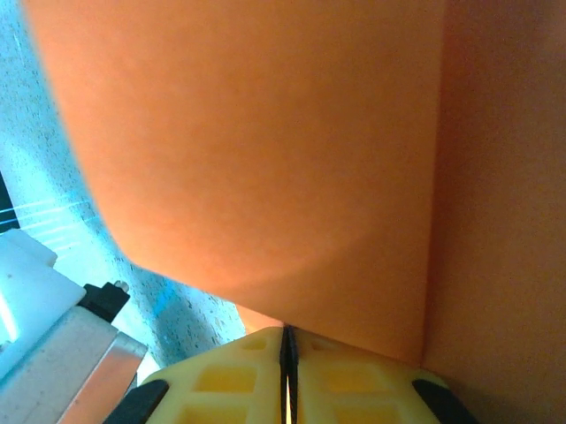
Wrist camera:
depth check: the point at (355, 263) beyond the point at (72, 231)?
no

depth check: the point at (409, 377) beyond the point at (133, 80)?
no

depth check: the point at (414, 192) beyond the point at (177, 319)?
no

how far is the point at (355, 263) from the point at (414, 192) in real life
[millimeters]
roughly 19 millimetres

